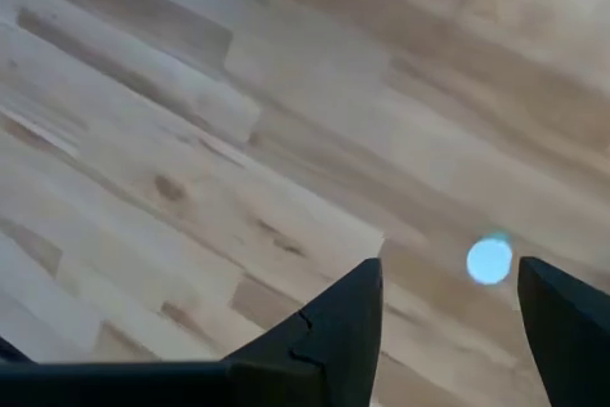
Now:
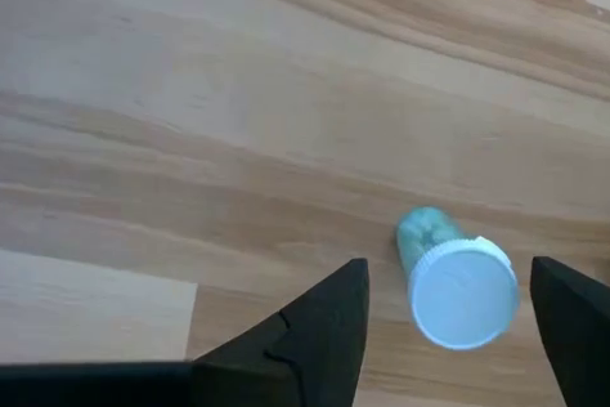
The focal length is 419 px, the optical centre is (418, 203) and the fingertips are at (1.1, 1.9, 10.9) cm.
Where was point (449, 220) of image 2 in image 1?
[509, 241]
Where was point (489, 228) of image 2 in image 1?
[526, 248]
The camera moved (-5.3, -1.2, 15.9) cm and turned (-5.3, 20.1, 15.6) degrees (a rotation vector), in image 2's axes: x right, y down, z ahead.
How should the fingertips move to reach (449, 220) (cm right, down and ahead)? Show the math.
Same point in image 1: (509, 241)
Lens distortion: small
With the camera's turn undone = (509, 241) rotated by (5.3, -20.1, -15.6) degrees = (363, 196)
Parallax in x = 363 - 449 = -86 px
Pixels from centre = 363 - 418 = -55 px
Depth = (focal length * move right - pixels from centre * move ahead) / parallax = (419 * (-5.3) - (-55) * 15.9) / (-86) = (-2220.7 - (-874.5)) / (-86) = -1346.2 / (-86) = 15.7 cm
Right of the camera = (x - centre x) * depth / focal length = (449 - 418) * 15.7 / 419 = 1.2 cm
Down from the camera = (y - centre y) * depth / focal length = (220 - 203) * 15.7 / 419 = 0.6 cm
Offset = (right, down, depth) - fingertips = (1.2, 0.6, 15.7) - (1.1, 1.9, 10.9) = (0.1, -1.3, 4.8) cm
Between the fingers? no
